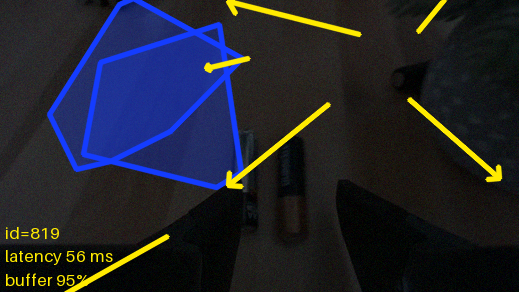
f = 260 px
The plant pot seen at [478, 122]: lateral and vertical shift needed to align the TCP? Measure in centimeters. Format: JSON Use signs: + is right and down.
{"right_cm": 7.4, "down_cm": -2.9}
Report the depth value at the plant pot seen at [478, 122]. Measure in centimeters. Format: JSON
{"answer_cm": 10.2}
